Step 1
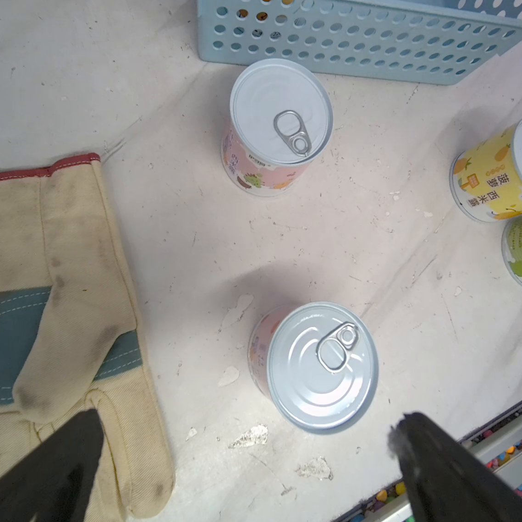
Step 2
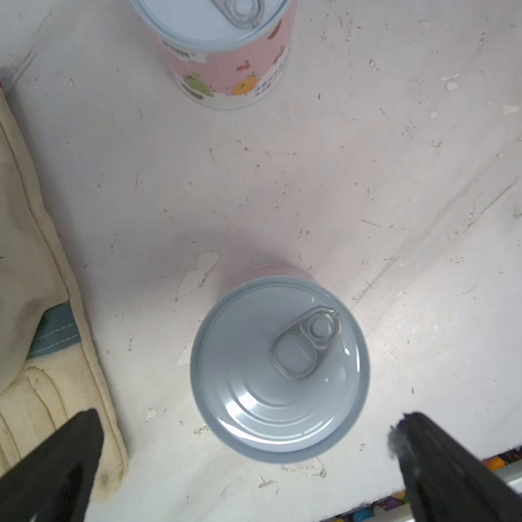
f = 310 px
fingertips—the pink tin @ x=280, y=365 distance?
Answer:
~3.7 cm.
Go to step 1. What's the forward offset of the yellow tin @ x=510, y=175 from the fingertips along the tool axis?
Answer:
~19.3 cm.
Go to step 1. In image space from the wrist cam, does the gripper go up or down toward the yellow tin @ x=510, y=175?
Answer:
Up.
